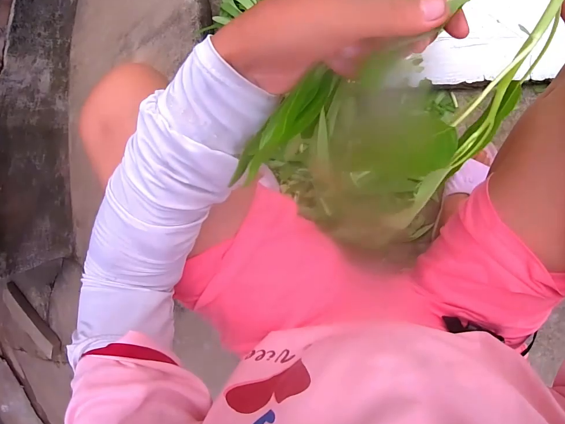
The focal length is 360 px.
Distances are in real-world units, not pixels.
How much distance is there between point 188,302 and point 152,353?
5.21 inches

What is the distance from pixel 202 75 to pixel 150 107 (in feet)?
0.13

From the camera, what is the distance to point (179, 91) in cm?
18.8

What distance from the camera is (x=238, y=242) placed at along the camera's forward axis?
1.091 feet

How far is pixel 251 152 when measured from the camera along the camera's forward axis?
0.22 meters

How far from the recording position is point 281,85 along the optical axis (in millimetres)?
200

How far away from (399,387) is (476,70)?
1.791 feet

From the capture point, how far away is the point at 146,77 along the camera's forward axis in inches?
10.96

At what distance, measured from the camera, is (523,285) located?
0.960ft

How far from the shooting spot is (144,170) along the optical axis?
209 millimetres

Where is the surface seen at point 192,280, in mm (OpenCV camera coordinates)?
(-88, 65, 330)

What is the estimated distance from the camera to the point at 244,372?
0.935ft

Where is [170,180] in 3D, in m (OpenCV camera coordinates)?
(-0.069, -0.017, 0.210)

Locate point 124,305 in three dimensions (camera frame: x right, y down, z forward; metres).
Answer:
(-0.113, 0.066, 0.225)

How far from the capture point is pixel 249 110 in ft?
0.69
